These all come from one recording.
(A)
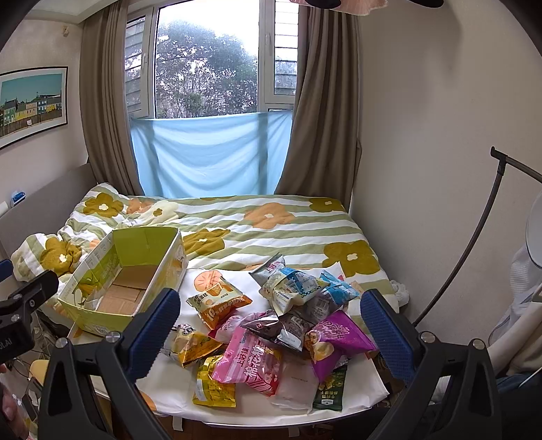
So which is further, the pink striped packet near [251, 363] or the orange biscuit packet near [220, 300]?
orange biscuit packet
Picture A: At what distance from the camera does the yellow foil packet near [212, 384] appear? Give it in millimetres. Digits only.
247
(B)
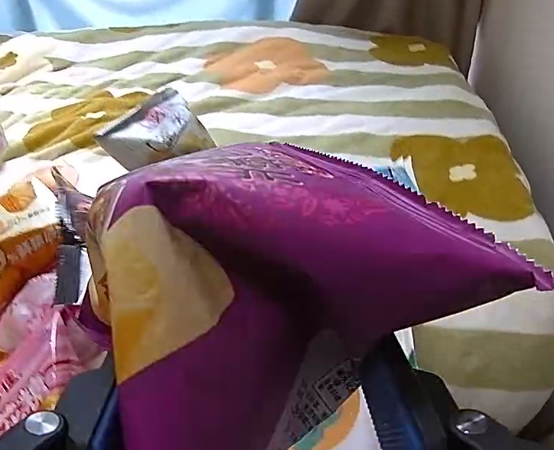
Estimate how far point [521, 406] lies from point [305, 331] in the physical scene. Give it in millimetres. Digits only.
538
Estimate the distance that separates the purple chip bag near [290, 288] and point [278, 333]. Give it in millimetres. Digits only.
10
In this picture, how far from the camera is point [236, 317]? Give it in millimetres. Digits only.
91
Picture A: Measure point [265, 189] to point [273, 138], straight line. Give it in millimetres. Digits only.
400
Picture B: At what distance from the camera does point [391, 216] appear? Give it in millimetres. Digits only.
88
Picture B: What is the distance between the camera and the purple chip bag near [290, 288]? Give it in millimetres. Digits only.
92
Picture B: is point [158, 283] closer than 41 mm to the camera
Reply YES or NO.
NO
